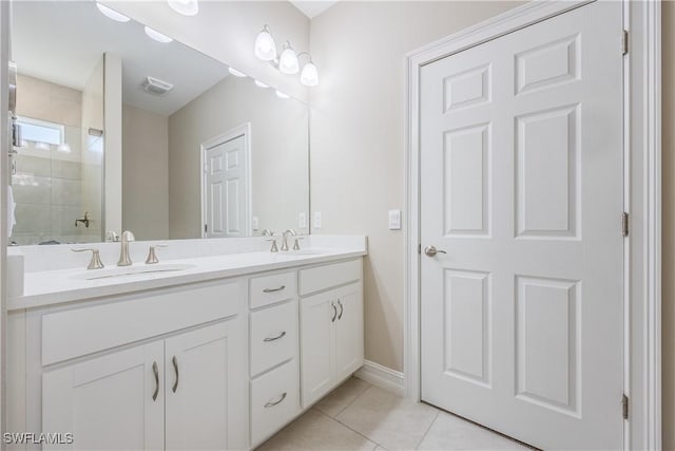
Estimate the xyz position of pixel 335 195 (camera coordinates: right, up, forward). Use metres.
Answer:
(-0.01, 0.21, 2.07)

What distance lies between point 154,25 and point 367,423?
224 cm

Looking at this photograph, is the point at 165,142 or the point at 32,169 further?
the point at 165,142

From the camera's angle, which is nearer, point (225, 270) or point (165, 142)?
point (225, 270)

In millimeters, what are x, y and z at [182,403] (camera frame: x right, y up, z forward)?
(-526, -607, 997)

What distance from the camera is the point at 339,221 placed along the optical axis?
2.06 metres

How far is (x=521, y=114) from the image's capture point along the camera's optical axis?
4.44 feet

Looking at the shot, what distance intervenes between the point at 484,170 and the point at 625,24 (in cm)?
71

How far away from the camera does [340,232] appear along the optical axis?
205 cm

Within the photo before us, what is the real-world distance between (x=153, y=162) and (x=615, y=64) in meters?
2.06

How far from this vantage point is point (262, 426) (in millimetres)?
1234

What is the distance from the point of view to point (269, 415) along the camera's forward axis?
1268mm

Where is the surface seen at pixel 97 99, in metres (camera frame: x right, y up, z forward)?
(-1.05, 0.55, 1.28)

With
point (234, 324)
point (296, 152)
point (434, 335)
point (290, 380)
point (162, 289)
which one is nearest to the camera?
point (162, 289)

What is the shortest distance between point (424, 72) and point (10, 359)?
1982mm

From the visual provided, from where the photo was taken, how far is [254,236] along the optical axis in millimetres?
1896

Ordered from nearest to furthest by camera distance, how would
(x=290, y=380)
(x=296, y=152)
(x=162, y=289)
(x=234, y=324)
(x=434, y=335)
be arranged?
(x=162, y=289) → (x=234, y=324) → (x=290, y=380) → (x=434, y=335) → (x=296, y=152)

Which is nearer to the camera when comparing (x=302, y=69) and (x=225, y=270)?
(x=225, y=270)

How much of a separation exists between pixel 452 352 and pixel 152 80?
6.84 ft

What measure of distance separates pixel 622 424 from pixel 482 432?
0.55 m

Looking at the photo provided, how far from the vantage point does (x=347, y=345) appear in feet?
5.75

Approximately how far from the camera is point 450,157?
156cm

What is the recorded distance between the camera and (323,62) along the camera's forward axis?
2154 millimetres
